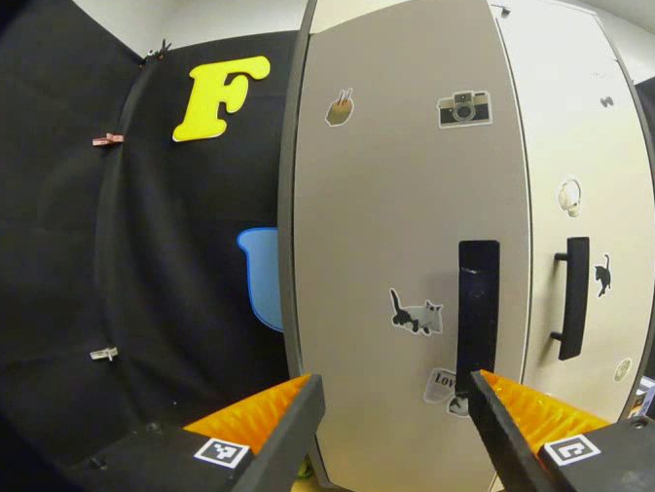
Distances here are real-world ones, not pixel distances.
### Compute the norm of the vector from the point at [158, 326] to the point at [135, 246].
267 mm

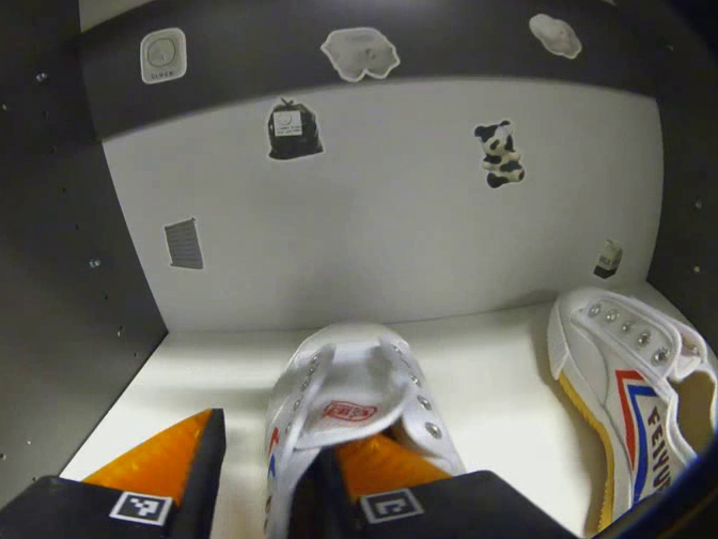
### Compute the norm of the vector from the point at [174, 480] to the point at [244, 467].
96 mm

